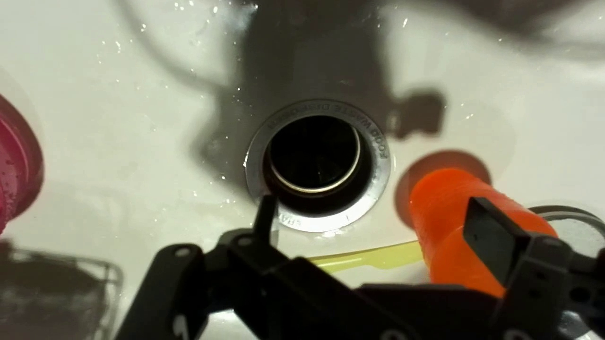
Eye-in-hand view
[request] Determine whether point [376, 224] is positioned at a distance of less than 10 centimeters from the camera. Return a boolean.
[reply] False
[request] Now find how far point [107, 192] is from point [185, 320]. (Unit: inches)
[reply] 8.3 inches.
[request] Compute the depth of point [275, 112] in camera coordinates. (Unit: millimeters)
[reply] 248 millimeters.
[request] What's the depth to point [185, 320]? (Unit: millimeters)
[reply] 85 millimeters.
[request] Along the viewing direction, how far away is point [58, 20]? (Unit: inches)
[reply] 8.2 inches.
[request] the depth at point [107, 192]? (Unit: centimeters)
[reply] 25.9 centimeters.
